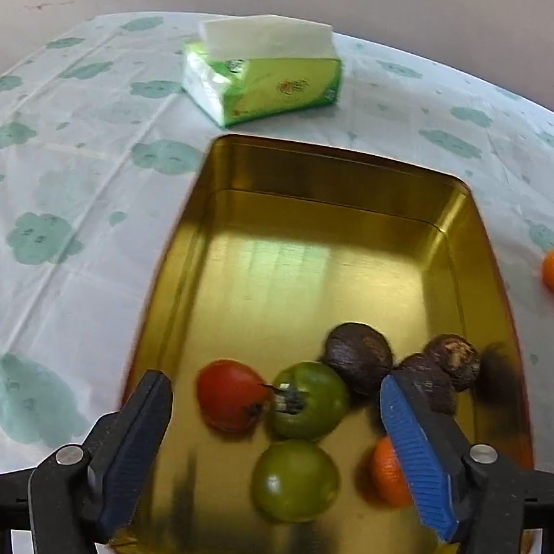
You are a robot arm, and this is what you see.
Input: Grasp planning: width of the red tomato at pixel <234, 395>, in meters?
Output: 0.033 m
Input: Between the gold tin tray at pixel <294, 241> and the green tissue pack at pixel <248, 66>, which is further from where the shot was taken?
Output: the green tissue pack
